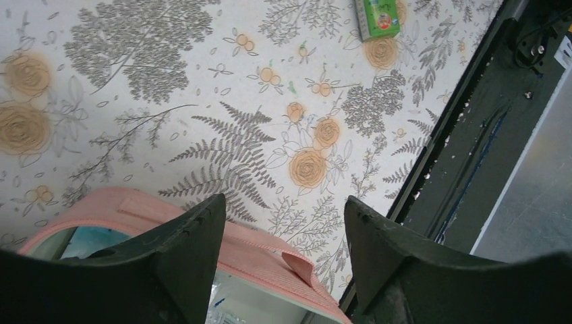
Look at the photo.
What left-right shift would put the TCP in line with the green box located at (378, 17)?
1) left by 9 centimeters 2) right by 9 centimeters
-> 2) right by 9 centimeters
